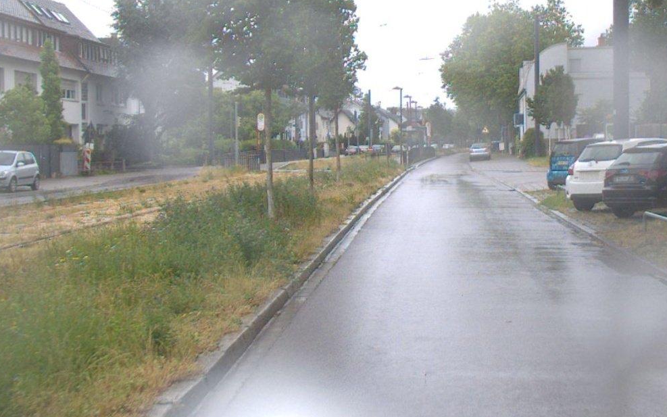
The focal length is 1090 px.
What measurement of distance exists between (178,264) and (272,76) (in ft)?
24.1

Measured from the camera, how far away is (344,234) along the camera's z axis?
17944 mm

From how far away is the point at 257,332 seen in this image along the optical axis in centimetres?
868

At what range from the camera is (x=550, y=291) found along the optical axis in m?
11.2

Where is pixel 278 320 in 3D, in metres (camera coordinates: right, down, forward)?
(-0.47, 0.91, 9.54)

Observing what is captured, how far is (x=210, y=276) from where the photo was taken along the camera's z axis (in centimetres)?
1056

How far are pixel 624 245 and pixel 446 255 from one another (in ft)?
9.65

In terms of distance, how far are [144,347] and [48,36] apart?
68.2 m

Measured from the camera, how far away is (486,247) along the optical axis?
16.1m

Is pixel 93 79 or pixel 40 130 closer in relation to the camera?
pixel 40 130

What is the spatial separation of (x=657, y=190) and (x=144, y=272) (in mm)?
13028

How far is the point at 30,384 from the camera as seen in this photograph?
6.37 m

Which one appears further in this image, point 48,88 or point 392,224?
point 48,88

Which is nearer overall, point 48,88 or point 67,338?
point 67,338

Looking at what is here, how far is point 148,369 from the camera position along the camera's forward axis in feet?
21.6

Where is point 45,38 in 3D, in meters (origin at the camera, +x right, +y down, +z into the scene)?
(-18.31, -10.45, 71.58)

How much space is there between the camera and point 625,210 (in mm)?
21751

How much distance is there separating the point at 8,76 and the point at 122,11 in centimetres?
1496

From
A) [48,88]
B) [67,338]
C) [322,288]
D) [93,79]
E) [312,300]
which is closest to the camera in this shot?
[67,338]

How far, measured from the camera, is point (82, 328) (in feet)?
22.5

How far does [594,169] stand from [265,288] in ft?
47.7

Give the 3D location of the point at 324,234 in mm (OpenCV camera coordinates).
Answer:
(-124, 368, 16935)

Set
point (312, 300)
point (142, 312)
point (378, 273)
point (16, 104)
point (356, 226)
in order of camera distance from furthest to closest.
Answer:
point (16, 104)
point (356, 226)
point (378, 273)
point (312, 300)
point (142, 312)
